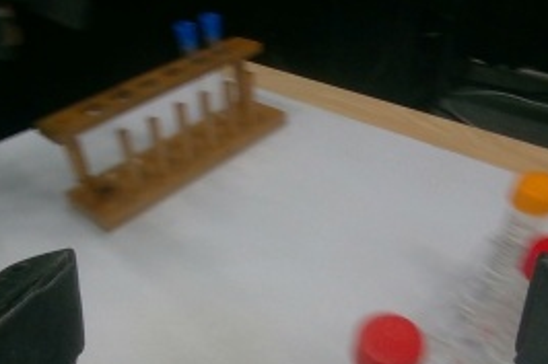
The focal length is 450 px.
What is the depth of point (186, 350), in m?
0.289
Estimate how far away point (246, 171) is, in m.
0.439
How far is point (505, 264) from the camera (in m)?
0.223
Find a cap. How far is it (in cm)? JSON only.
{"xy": [390, 338], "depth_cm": 13.5}
